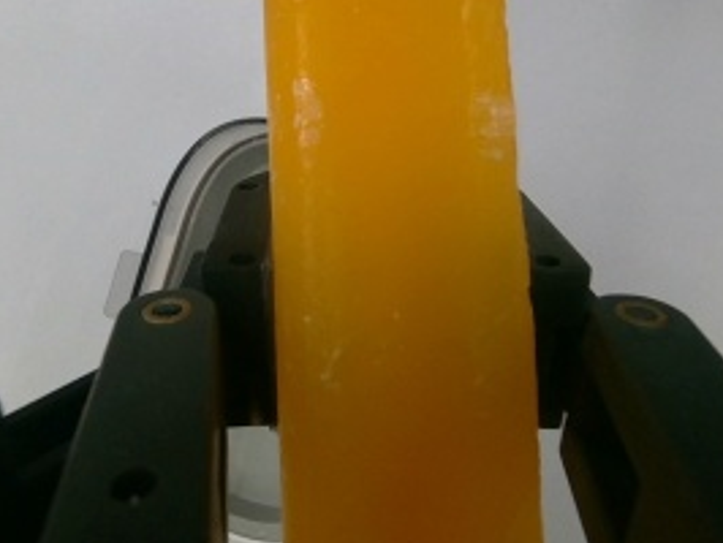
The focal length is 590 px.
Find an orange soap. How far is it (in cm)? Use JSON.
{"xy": [406, 357], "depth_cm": 7.4}
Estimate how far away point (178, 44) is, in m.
0.250
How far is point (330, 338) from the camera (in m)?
0.075
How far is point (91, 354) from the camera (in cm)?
23.4
